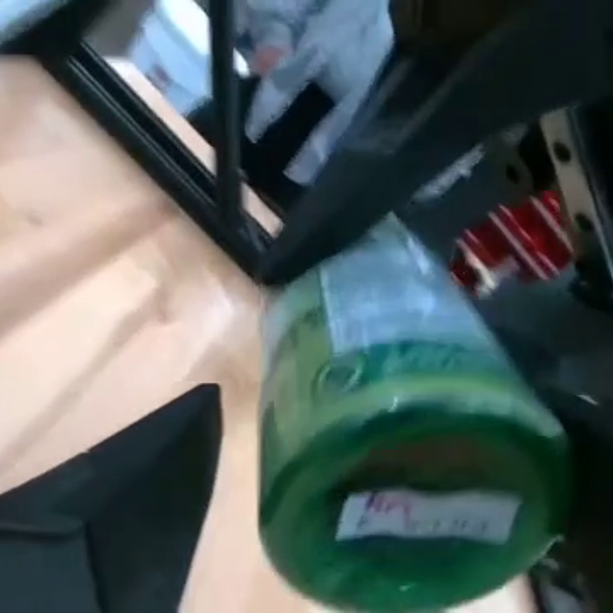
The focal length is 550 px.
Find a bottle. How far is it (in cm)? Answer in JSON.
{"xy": [414, 452], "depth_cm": 7.6}
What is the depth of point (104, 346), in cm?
33.4
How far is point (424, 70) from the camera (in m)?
0.133
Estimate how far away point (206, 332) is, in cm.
42.7
